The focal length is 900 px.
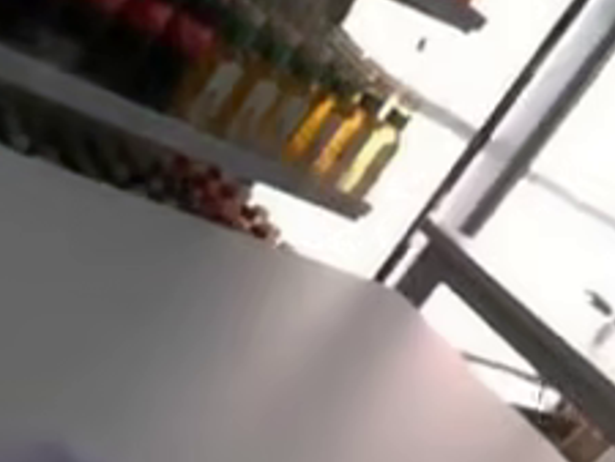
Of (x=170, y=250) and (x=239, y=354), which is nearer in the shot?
(x=239, y=354)

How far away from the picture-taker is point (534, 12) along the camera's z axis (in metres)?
2.34

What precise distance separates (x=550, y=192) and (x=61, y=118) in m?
1.91

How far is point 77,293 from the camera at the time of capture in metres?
0.50

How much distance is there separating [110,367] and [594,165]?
274.0cm

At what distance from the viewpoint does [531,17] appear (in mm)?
2341

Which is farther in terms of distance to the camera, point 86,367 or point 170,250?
point 170,250

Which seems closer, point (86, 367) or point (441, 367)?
point (86, 367)

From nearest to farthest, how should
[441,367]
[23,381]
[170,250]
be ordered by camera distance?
[23,381], [170,250], [441,367]

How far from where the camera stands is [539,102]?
2.86 metres

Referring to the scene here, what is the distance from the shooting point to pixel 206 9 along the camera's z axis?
126.7 centimetres

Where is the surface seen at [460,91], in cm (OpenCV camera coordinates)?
(34.8, -32.3, 228.6)

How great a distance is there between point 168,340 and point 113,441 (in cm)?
12.9

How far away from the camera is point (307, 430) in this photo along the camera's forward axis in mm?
531

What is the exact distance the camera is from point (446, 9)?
5.074 feet

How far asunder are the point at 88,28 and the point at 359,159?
55.0cm

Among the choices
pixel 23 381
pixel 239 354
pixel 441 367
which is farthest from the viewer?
pixel 441 367

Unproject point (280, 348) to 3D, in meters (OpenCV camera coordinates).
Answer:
(-0.020, 0.080, 0.612)

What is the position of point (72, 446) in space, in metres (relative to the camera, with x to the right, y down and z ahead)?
(-0.100, 0.092, 0.370)

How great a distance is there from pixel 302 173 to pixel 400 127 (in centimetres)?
19.5

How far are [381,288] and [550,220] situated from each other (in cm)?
224.6

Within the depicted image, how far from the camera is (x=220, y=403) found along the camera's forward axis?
0.49 m

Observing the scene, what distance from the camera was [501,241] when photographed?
9.951 ft
